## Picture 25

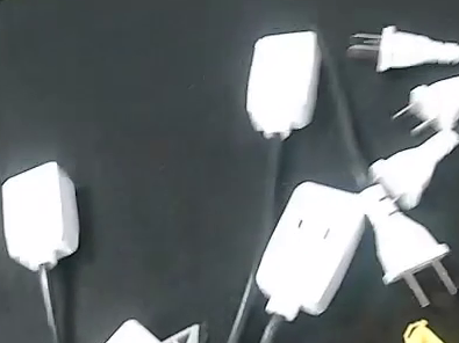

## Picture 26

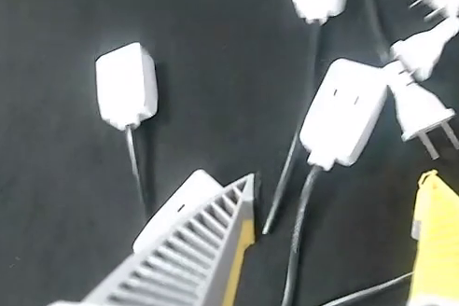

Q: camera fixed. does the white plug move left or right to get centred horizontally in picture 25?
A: left
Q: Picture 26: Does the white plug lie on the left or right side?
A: right
